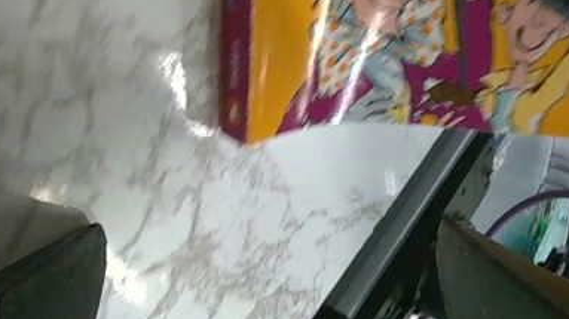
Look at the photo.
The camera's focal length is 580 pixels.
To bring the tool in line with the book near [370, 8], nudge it right.
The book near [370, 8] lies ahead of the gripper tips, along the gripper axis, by sixty-one millimetres.
